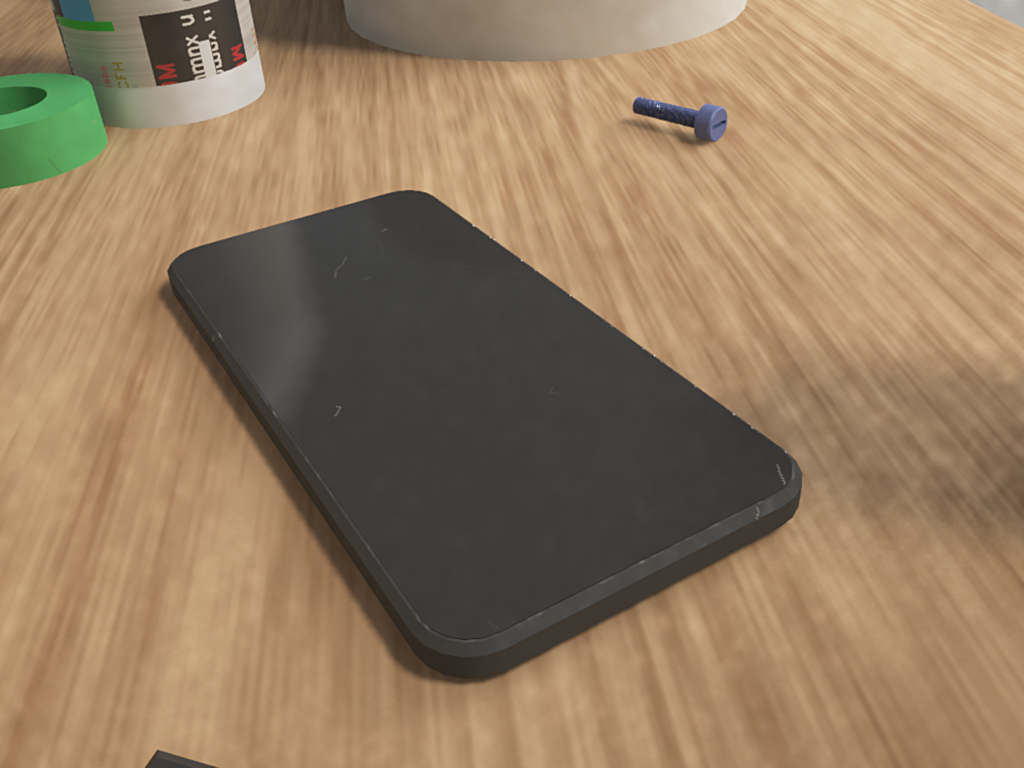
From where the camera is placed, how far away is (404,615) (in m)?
0.15

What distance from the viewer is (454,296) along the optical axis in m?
0.23

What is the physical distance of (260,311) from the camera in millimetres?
230

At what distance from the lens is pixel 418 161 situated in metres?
0.32

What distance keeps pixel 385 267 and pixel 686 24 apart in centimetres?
23.3

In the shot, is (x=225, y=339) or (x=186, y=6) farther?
(x=186, y=6)

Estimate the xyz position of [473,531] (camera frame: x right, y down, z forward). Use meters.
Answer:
(-0.007, 0.025, 0.166)

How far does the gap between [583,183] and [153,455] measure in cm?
15.8

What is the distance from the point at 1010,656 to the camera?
0.15 metres

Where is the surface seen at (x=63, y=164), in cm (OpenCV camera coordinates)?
(-15.0, -7.3, 32.7)

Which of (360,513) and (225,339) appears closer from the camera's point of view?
(360,513)

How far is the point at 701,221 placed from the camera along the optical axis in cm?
27.5

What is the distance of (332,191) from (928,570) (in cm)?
20.9

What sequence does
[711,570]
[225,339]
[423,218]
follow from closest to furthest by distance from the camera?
[711,570]
[225,339]
[423,218]

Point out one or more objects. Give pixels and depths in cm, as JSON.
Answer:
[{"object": "phone", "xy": [475, 427], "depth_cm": 18.9}]

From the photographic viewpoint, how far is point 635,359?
20.6 cm

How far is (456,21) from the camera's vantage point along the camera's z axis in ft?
1.31

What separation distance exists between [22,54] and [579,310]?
0.35m
